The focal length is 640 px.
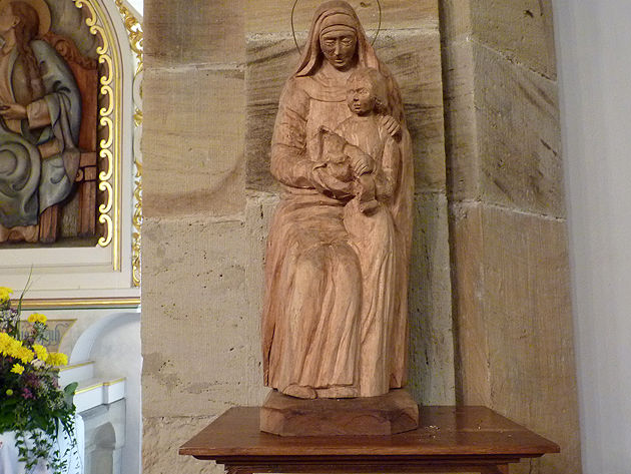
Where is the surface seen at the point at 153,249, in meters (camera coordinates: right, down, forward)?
(-0.55, 0.04, 2.22)

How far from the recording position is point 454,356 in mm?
2011

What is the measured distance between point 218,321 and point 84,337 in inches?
117

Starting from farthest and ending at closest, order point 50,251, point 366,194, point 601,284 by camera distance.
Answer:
1. point 50,251
2. point 601,284
3. point 366,194

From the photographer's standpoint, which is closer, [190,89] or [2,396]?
[190,89]

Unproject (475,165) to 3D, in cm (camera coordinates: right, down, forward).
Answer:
(53, -24, 211)

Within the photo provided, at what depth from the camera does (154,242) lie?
2218 millimetres

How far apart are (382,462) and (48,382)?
2755 mm

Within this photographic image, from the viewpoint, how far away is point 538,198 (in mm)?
2270

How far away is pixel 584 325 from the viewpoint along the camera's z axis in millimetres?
2383

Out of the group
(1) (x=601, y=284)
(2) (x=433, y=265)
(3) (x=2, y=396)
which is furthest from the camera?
(3) (x=2, y=396)

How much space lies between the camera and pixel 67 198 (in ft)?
16.1

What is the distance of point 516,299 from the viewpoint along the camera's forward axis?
6.89 ft

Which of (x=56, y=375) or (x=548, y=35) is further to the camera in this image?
(x=56, y=375)

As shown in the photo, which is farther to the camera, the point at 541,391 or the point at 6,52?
the point at 6,52

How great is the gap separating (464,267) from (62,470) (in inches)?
111

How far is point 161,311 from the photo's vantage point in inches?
85.5

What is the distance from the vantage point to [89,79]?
16.4 feet

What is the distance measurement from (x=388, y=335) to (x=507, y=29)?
1.35m

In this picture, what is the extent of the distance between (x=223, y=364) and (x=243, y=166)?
0.68 meters

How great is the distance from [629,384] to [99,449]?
3831 millimetres

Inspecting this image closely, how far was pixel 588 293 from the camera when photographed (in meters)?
2.40

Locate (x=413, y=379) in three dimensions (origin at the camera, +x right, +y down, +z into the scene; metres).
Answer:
(0.30, 0.44, 1.97)
